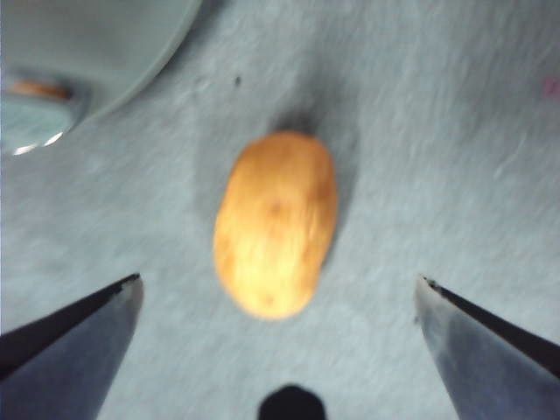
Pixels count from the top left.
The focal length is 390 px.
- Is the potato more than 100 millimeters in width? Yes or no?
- no
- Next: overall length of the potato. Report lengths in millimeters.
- 95 millimeters
